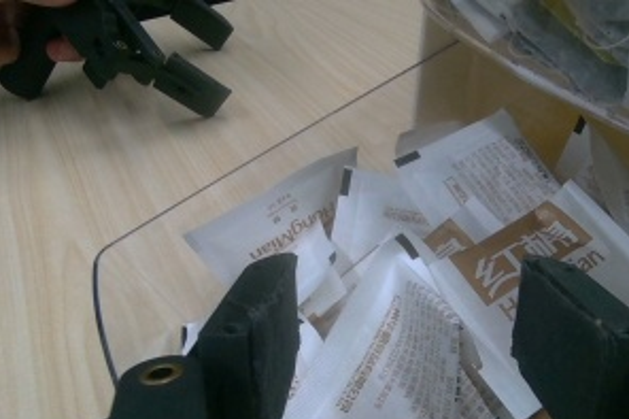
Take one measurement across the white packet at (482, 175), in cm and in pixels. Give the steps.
Actual size ≈ 4.5 cm
Edges: (419, 206), (531, 153)
Apparent size = √((531 − 419)² + (206 − 153)²) = 124 px
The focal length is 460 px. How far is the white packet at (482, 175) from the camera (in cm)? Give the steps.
Depth = focal length × actual size / apparent size = 460 × 4.5 / 124 = 16.7 cm
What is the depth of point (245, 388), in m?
0.069
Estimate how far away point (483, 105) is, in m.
0.183
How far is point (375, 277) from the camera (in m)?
0.133
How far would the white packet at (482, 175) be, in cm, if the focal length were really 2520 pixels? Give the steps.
Depth = focal length × actual size / apparent size = 2520 × 4.5 / 124 = 91.5 cm
